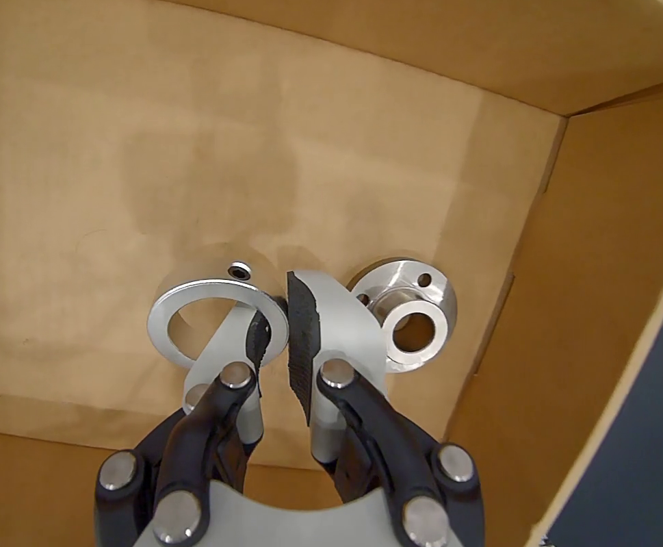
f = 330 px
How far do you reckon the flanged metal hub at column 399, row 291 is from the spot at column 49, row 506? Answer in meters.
0.173 m.
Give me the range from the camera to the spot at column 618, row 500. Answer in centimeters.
59.5 cm.
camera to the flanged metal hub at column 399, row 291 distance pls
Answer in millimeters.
143 mm.
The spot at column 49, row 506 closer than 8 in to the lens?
Yep.
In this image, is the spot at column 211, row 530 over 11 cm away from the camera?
Nope.
